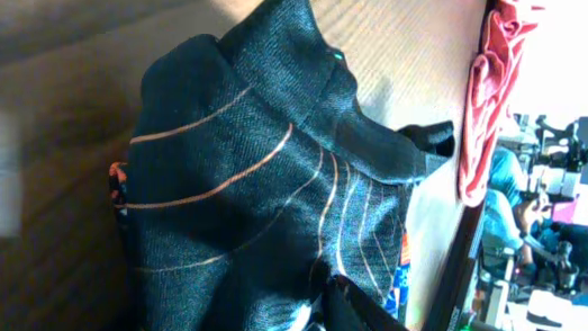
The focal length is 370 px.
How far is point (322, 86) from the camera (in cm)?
7.9
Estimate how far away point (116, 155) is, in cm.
7.9
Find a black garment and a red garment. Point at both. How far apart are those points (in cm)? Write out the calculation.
Black garment: pixel (265, 180), depth ≈ 7.0 cm
Red garment: pixel (510, 23), depth ≈ 39.3 cm
Gap in the image plane ≈ 32.0 cm
Depth gap = 39.3 - 7.0 = 32.3 cm
Straight-line distance = √(gap in the image plane² + depth gap²) = √(32.0² + 32.3²) = 45.5 cm
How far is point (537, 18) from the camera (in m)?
0.419
